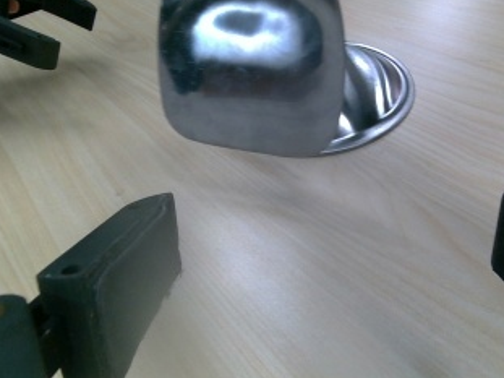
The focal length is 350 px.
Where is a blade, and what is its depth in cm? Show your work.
Position in the image: (252, 70)
Opposite edges: (161, 73), (342, 73)
Size in the image = 342 − 161 = 181 px
Real size ≈ 7.6 cm
Depth = focal length × real size / size in the image = 350 × 7.6 / 181 = 14.7 cm
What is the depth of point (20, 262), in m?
0.19
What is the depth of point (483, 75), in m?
0.26
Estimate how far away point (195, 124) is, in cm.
15.9
